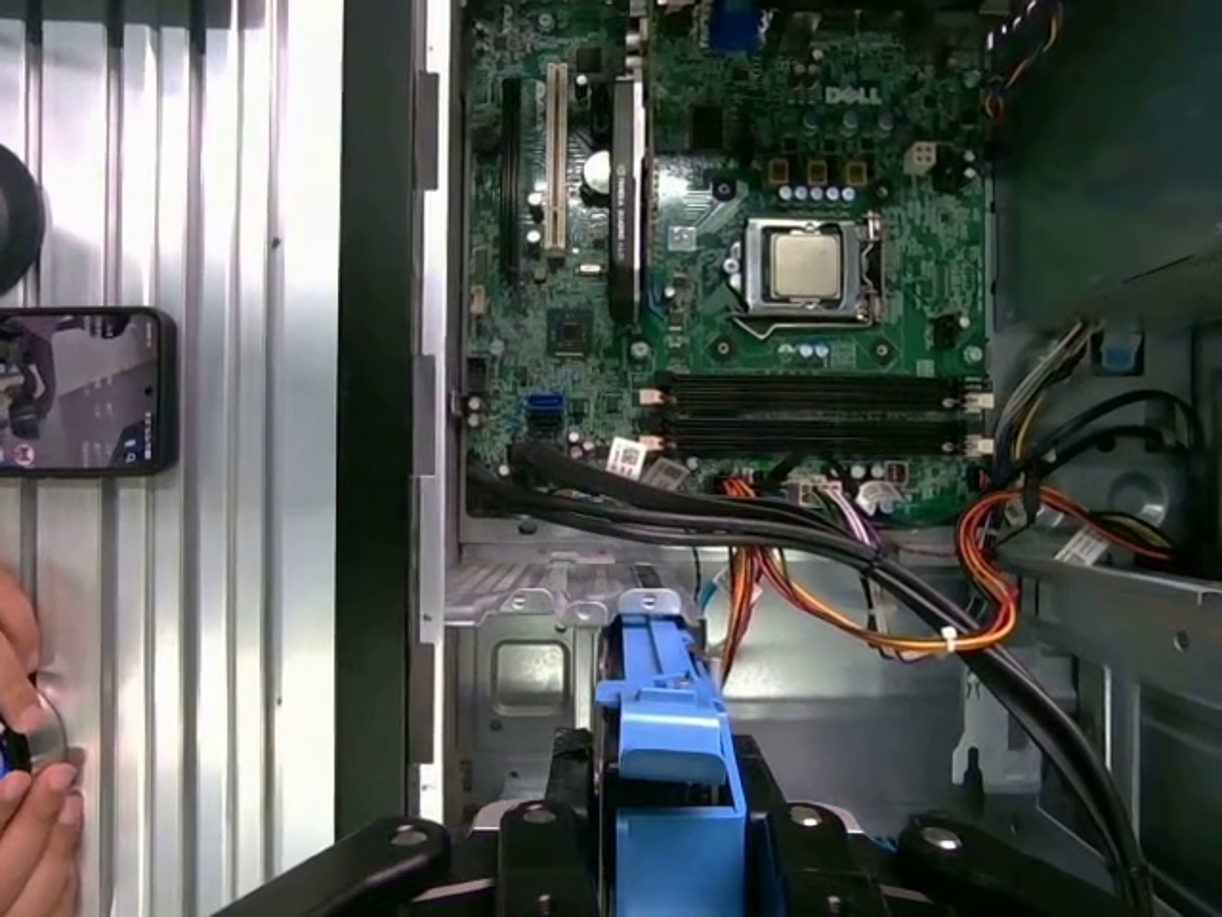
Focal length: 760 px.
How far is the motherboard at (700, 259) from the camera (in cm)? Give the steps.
Real size ≈ 24.7 cm
Opposite edges: (467, 255), (984, 264)
Size in pixels = √((984 − 467)² + (264 − 255)²) = 517 px
Distance from the camera = focal length × real size ÷ size in pixels = 760 × 24.7 ÷ 517 = 36.3 cm
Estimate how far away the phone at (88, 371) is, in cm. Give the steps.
Real size ≈ 8.0 cm
Opposite edges: (88, 308), (88, 476)
Size in pixels = 476 − 308 = 168 px
Distance from the camera = focal length × real size ÷ size in pixels = 760 × 8.0 ÷ 168 = 36.2 cm
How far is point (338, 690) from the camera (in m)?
0.193
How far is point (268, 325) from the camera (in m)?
0.371
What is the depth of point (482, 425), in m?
0.352
